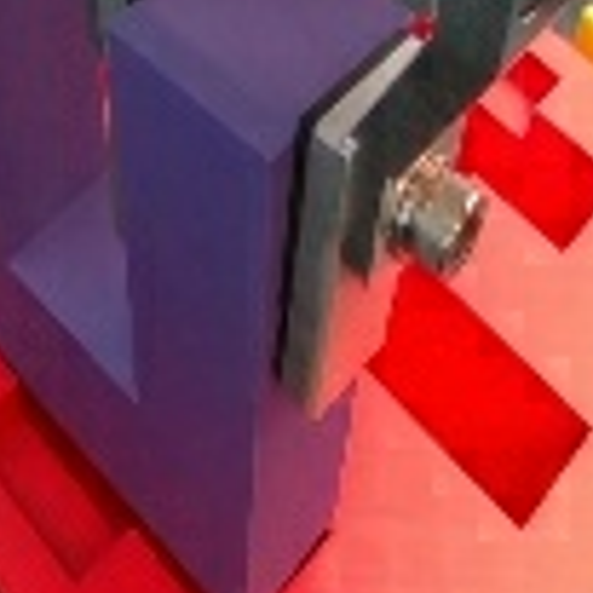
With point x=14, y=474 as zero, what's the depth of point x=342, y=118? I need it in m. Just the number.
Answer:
-0.093
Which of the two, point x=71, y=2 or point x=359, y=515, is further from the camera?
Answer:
point x=359, y=515
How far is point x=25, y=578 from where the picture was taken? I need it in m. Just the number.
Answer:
0.187
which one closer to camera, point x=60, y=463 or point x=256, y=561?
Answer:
point x=256, y=561
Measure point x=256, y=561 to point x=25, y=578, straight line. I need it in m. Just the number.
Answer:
0.054
